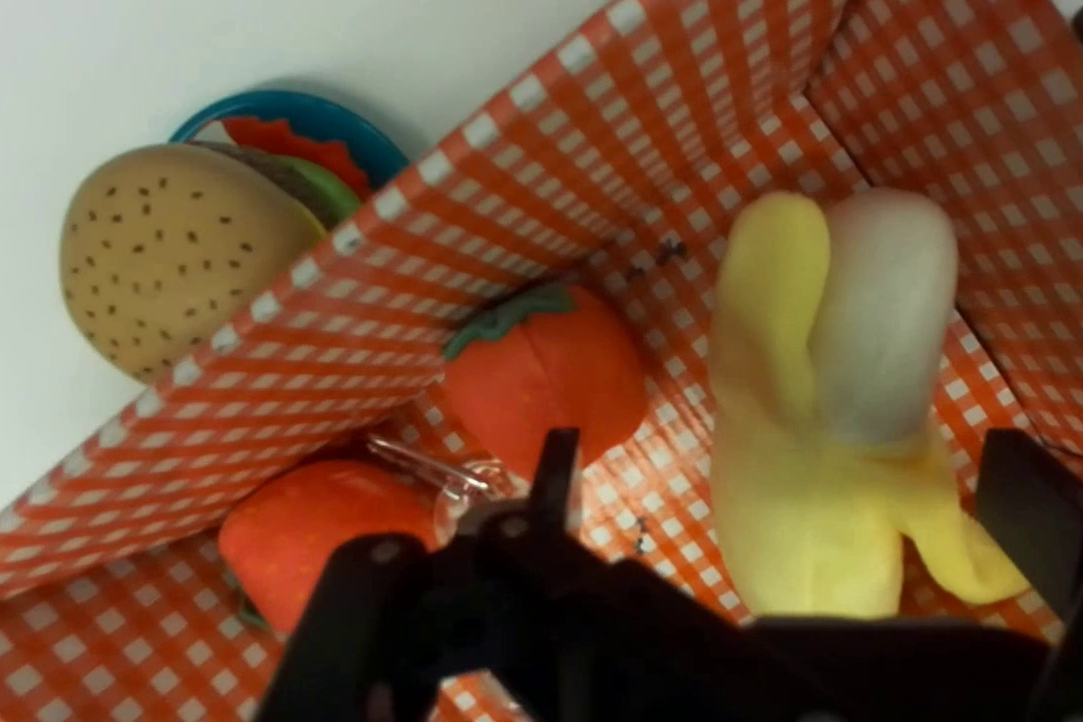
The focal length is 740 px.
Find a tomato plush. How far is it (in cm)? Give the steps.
Location: (549, 372)
Edge pixels: (462, 424), (632, 339)
Apparent size = √((632 - 462)² + (424 - 339)²) = 190 px
Actual size ≈ 5.0 cm
Distance = focal length × actual size / apparent size = 740 × 5.0 / 190 = 19.5 cm
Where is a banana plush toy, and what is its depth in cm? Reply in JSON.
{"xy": [788, 502], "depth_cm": 17.1}
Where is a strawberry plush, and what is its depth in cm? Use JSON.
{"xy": [324, 530], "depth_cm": 20.0}
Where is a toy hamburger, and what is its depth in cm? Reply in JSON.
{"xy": [177, 261], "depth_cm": 16.8}
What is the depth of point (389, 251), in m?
0.14
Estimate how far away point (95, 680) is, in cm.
18.1
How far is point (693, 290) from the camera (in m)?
0.22
